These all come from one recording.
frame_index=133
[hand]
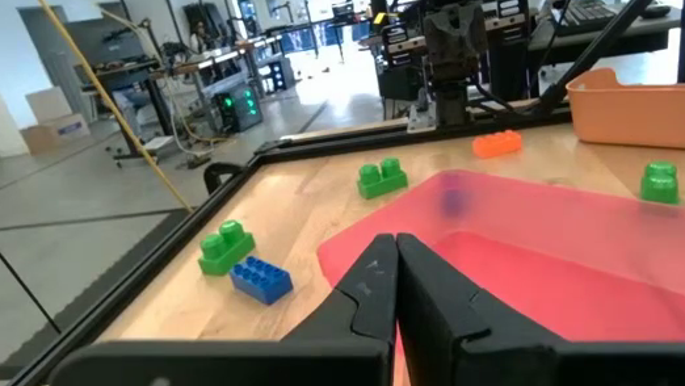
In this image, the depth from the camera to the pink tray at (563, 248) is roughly 37 cm.
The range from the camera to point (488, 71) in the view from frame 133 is 108 cm.
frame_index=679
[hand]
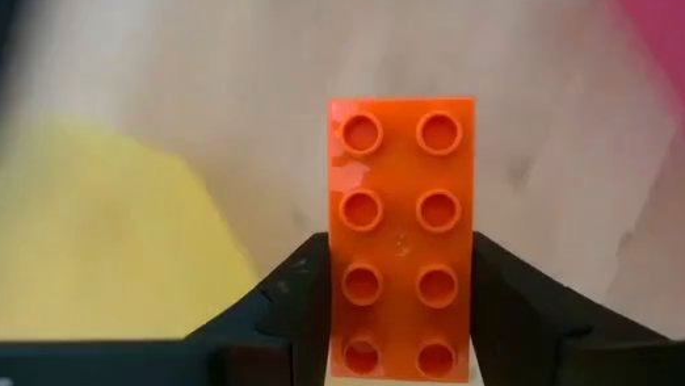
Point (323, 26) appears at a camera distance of 19 cm.
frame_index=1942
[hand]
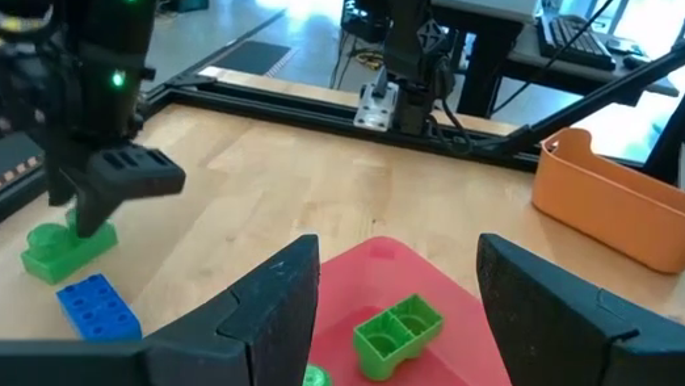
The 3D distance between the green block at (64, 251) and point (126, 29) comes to 19 cm.
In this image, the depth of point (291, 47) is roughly 367 cm.
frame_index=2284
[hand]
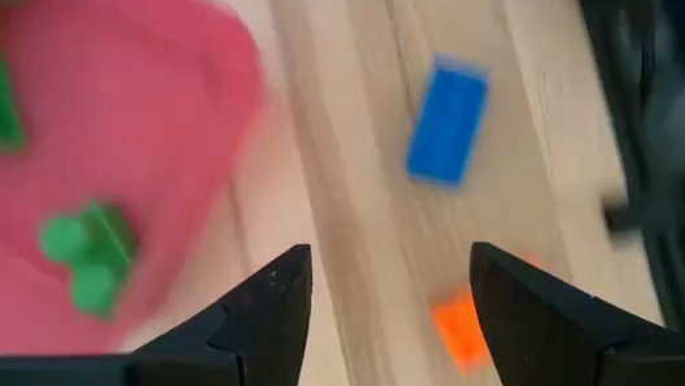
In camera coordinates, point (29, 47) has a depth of 27 cm.
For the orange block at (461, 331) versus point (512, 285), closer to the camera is point (512, 285).
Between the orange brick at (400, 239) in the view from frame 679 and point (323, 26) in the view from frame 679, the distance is 13 cm.
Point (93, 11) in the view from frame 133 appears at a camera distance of 481 cm.
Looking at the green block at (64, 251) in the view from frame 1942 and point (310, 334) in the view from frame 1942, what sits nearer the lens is point (310, 334) in the view from frame 1942.
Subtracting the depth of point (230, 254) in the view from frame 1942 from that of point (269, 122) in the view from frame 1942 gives 24 cm.
